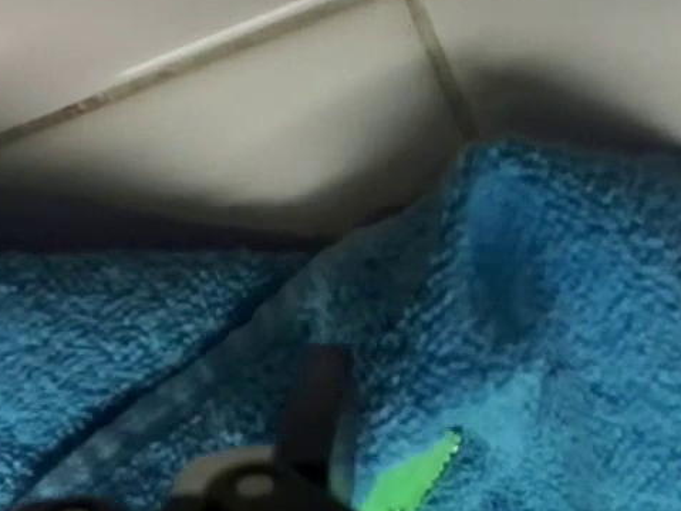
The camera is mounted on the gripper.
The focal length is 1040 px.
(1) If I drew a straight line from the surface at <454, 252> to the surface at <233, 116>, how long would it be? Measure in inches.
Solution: Approximately 2.1 inches.
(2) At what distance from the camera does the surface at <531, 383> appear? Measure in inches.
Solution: Approximately 7.0 inches.
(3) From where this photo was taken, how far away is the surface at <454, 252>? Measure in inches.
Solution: Approximately 6.8 inches.
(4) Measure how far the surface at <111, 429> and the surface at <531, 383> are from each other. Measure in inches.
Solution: Approximately 3.1 inches.
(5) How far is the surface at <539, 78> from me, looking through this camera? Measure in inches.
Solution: Approximately 7.1 inches.
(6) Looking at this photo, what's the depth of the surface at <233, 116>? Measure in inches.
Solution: Approximately 7.8 inches.
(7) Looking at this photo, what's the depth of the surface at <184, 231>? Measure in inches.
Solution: Approximately 8.4 inches.
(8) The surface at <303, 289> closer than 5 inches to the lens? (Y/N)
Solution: N.
